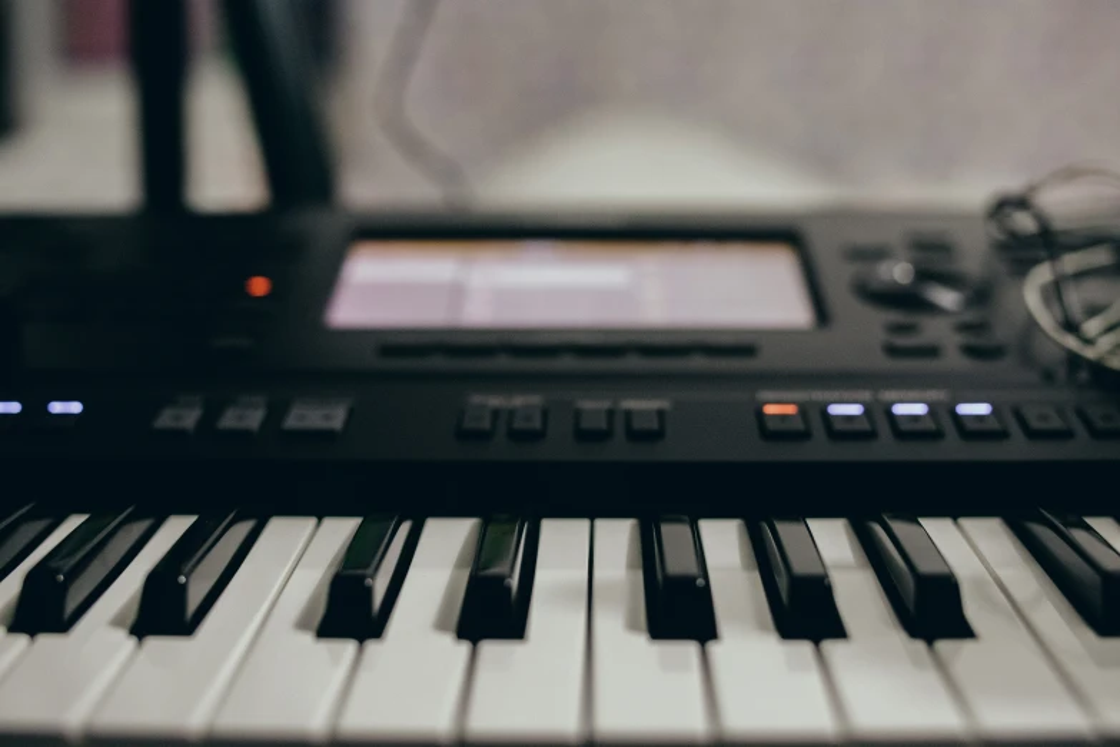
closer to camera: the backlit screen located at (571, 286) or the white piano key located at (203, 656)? white piano key
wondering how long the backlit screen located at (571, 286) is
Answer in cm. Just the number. 13.3
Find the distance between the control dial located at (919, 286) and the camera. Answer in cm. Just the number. 34.6
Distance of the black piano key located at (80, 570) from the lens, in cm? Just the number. 28.1
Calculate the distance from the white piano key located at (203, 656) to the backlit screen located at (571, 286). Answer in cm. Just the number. 14.7
